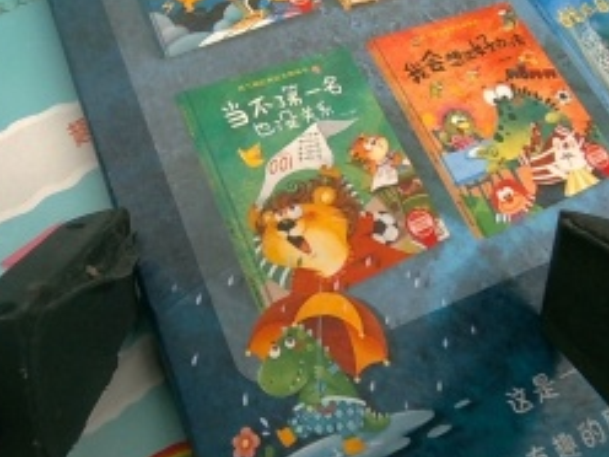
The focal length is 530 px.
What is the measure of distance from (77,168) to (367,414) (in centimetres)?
7.7

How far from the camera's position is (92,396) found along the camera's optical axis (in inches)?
2.95

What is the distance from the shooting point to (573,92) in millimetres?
111

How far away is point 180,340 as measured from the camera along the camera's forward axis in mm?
85

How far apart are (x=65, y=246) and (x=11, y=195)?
0.04 metres

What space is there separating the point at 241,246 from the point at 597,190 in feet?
0.22

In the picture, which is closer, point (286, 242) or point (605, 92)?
point (286, 242)

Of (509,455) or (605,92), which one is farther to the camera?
(605,92)

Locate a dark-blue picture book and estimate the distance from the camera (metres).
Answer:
(453, 99), 0.106 metres

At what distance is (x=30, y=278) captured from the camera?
2.66 inches

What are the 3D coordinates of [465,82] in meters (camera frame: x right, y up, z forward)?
(0.032, 0.030, 0.108)

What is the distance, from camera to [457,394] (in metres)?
0.09

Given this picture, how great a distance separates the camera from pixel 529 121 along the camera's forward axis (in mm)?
106

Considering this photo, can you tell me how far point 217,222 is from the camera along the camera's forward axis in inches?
3.62

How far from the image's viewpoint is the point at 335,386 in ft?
0.28

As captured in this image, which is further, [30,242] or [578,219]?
[30,242]

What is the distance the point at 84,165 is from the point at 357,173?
58mm

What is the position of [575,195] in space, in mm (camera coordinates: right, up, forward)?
(51, 6, 101)
